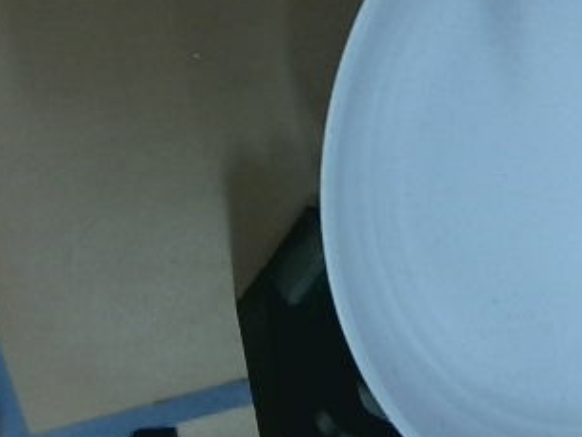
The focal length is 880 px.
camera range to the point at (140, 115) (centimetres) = 25
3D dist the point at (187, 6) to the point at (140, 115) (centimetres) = 3
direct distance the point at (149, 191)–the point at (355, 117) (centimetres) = 8
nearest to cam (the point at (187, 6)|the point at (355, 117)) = point at (355, 117)
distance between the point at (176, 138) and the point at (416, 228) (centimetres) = 7
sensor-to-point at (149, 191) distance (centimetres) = 26
